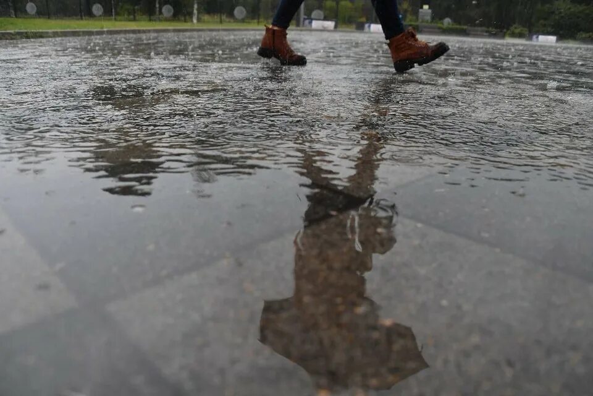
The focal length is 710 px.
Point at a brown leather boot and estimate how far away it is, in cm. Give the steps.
Position in the image: (413, 51)
Edge pixels: (390, 51), (448, 49)
Span in the image = √((448 − 390)² + (51 − 49)²) = 58 px
Actual span ≈ 27.6 cm
Distance = focal length × actual span / span in the image = 710 × 27.6 / 58 = 337.9 cm
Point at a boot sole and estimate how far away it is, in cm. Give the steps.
Position in the image: (422, 60)
Edge pixels: (395, 69), (448, 48)
Span in the image = √((448 − 395)² + (69 − 48)²) = 57 px
Actual span ≈ 27.4 cm
Distance = focal length × actual span / span in the image = 710 × 27.4 / 57 = 341.3 cm
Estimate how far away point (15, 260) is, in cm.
164.9
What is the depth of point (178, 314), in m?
1.567
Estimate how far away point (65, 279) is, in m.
1.615
